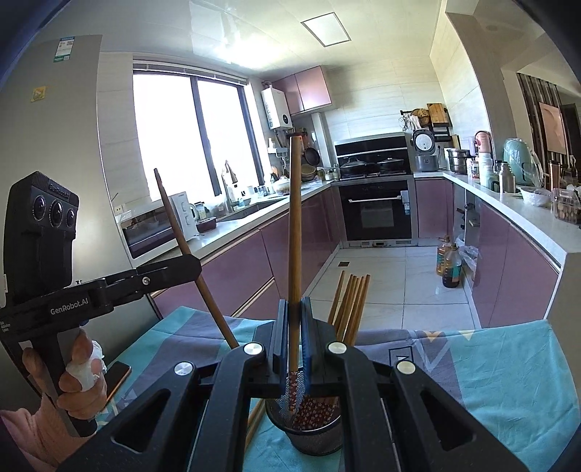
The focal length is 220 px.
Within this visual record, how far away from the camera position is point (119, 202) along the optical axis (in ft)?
3.043

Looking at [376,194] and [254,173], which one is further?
[254,173]

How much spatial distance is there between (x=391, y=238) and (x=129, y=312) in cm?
239.8

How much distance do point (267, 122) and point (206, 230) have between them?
5.791ft

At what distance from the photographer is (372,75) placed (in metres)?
1.986

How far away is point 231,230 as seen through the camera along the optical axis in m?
1.056

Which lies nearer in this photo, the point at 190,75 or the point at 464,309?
the point at 464,309

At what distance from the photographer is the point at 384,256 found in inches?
85.73

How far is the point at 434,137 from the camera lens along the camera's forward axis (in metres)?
1.940

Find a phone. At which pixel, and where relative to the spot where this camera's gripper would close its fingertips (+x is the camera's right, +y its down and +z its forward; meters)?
[118,374], offset (-0.397, 0.244, 0.206)

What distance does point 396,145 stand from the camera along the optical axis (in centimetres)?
218.3

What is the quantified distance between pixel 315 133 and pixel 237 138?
108.5 centimetres

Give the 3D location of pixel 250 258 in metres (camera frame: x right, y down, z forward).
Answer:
(-0.217, 0.038, 1.172)

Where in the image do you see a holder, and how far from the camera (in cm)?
[312, 436], 15.7 cm

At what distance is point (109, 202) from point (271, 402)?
24.86 inches

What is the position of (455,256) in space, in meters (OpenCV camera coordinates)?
(1.247, 0.034, 1.365)

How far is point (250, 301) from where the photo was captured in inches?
45.15

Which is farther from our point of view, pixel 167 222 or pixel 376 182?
pixel 376 182

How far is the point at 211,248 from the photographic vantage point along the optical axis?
3.063 ft
